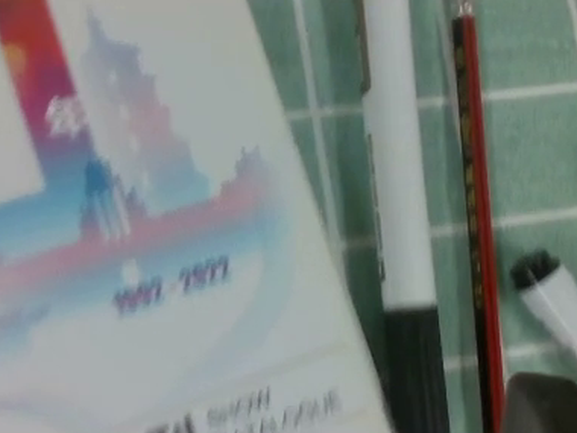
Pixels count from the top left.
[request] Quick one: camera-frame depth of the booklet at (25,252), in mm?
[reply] 224 mm
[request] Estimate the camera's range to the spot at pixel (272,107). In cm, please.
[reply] 25.1 cm
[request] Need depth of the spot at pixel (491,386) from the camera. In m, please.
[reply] 0.270 m
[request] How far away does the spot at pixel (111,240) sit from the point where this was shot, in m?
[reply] 0.231 m
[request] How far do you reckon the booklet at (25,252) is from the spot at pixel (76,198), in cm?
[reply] 1.9 cm
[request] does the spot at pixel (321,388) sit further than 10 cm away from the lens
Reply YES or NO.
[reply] YES
